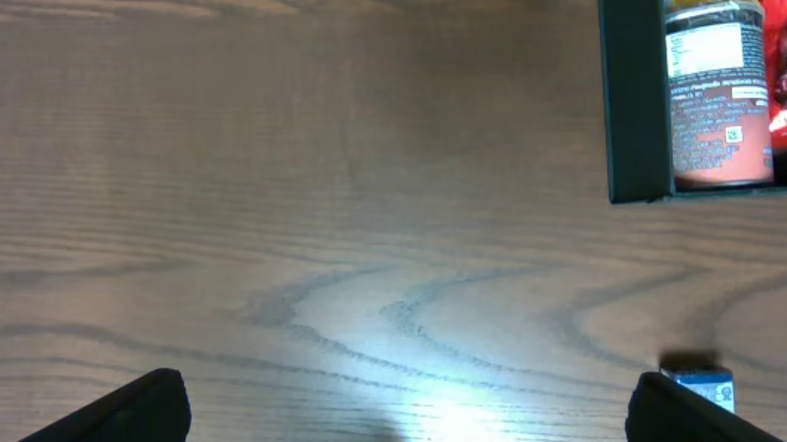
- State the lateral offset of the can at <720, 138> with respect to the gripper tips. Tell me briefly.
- 17.7 cm to the right, more or less.
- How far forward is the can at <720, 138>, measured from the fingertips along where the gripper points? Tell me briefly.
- 18.9 cm.
